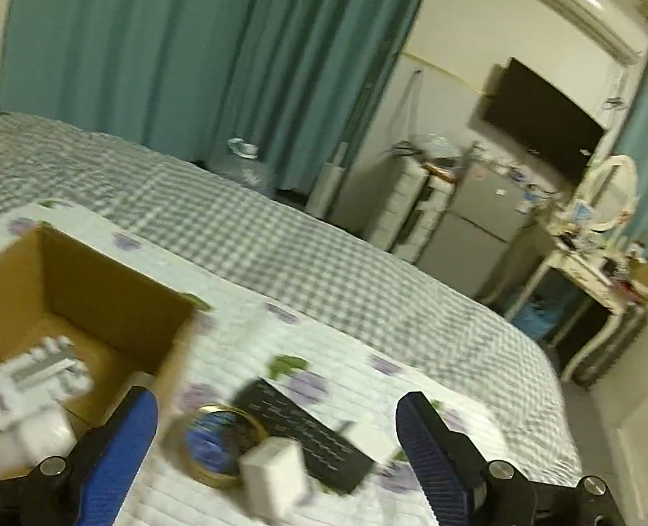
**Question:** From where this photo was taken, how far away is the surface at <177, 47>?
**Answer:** Approx. 1.40 m.

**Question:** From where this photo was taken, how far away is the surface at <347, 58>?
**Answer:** Approx. 1.98 m.

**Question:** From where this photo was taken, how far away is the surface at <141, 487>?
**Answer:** Approx. 0.23 m.

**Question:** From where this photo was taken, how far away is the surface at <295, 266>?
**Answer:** Approx. 0.53 m.

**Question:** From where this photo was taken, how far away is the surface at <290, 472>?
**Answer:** Approx. 0.25 m.

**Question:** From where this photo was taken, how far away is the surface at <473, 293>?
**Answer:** Approx. 2.01 m.

